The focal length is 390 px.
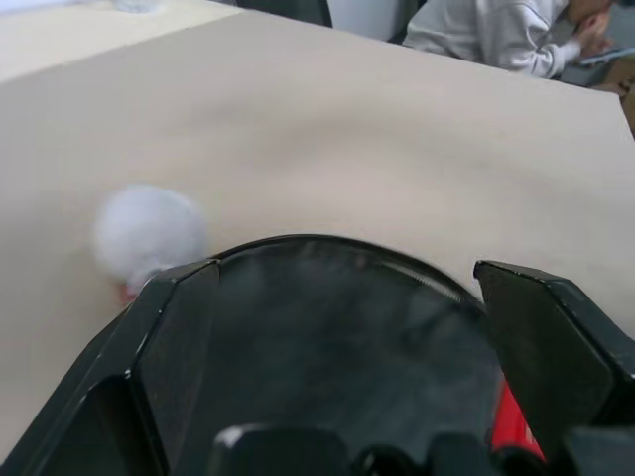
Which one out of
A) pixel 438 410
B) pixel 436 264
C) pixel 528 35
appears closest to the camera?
pixel 438 410

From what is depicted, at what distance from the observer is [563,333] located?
0.069 meters

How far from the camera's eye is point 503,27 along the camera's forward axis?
3.033ft

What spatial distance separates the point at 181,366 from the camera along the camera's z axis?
0.238ft

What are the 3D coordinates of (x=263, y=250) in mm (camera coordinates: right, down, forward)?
(-29, 6, 212)

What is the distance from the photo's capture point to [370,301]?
19.9cm

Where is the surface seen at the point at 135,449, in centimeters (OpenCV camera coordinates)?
(-2.9, 3.3, 6.1)

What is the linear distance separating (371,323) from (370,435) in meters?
0.053

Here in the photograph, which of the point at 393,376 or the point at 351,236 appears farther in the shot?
the point at 351,236

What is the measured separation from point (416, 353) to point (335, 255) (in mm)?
67

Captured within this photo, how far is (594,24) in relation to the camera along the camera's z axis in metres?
0.955

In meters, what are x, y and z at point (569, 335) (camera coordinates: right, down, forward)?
(0.044, 0.017, 0.067)

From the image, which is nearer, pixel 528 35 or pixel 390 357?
pixel 390 357

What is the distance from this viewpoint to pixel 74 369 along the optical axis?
0.059 metres

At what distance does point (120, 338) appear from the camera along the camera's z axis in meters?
0.062

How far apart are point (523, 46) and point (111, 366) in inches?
44.06

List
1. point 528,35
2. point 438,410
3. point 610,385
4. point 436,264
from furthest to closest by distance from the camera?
1. point 528,35
2. point 436,264
3. point 438,410
4. point 610,385

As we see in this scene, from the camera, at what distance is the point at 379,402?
0.530 ft

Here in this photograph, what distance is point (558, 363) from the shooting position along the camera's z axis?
7.0cm

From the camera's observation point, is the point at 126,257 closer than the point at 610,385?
No

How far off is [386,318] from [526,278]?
0.116 metres

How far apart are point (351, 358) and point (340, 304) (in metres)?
0.029

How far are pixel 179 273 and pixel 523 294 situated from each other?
0.235 feet
